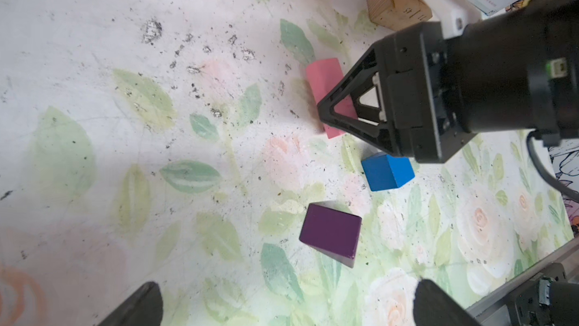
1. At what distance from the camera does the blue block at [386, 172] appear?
around 242 mm
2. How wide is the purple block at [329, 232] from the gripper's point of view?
around 42 mm
